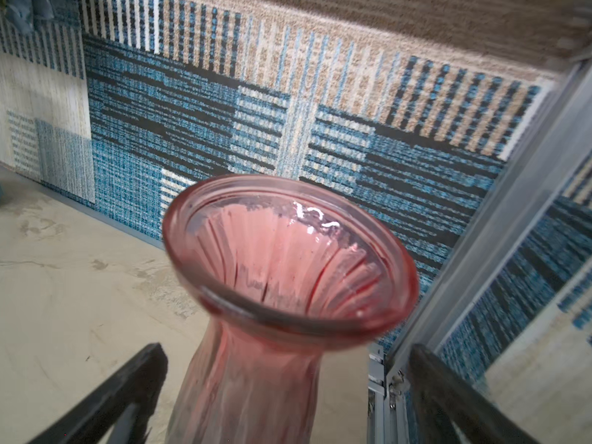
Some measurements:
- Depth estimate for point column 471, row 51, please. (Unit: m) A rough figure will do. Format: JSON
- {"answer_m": 0.23}
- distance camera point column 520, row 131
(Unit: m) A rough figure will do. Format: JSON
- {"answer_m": 0.24}
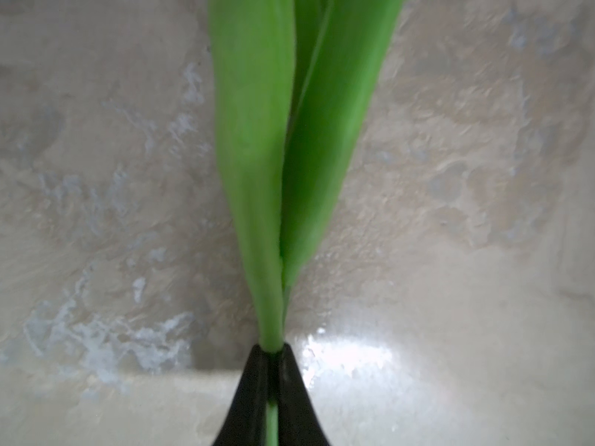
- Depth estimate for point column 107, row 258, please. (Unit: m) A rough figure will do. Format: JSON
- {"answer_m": 0.08}
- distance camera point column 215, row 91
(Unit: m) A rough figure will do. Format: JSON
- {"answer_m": 0.08}
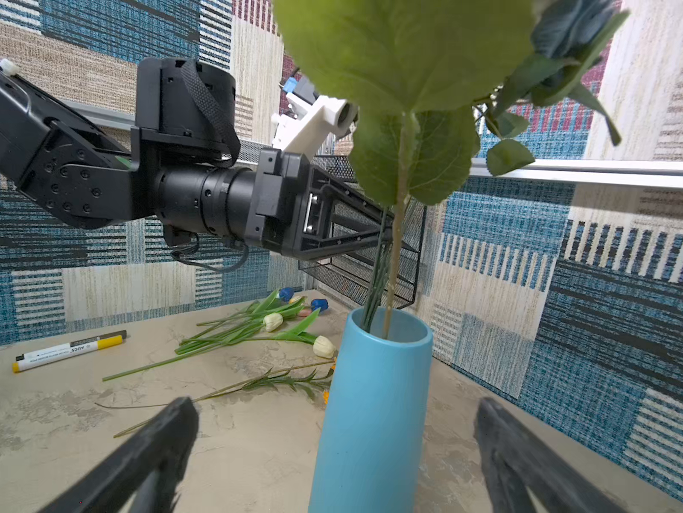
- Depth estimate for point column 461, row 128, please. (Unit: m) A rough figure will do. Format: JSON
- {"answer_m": 0.14}
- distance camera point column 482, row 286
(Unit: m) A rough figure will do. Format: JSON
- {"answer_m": 0.59}
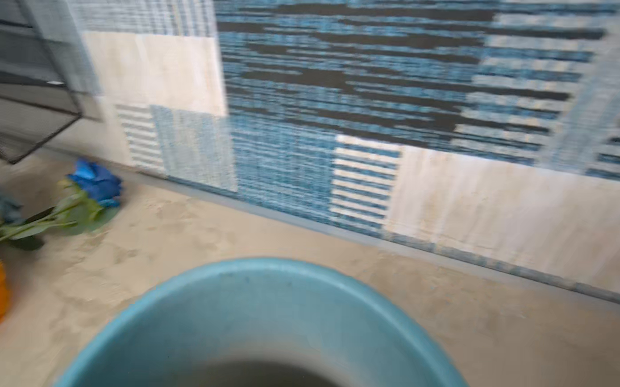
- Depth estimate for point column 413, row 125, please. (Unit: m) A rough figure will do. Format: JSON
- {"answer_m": 0.31}
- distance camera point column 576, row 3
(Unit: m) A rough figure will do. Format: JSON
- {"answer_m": 0.23}
